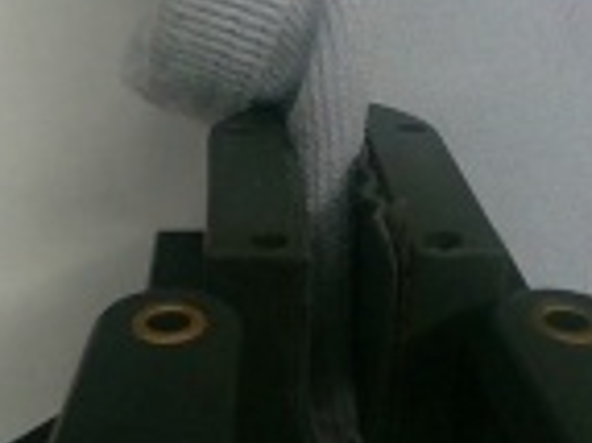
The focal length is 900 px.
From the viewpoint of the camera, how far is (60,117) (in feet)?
0.589

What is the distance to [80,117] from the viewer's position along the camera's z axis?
0.180 m

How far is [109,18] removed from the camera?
19.5cm

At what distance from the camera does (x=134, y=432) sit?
0.204ft
